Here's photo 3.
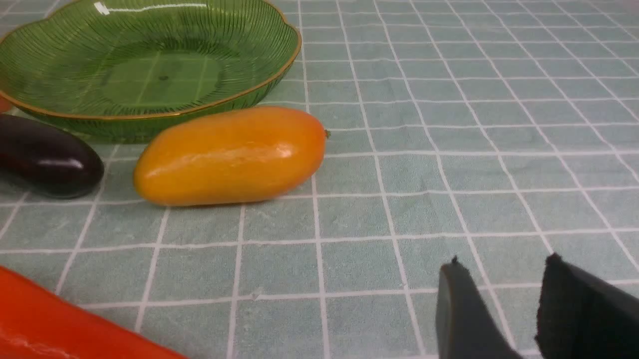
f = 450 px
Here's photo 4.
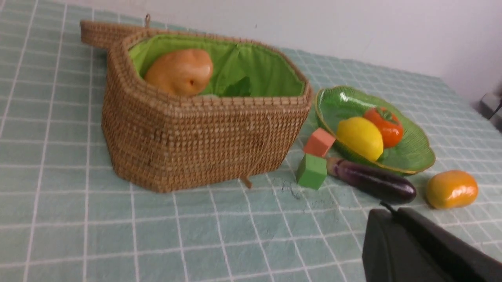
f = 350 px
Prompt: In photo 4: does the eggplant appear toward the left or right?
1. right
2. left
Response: 1

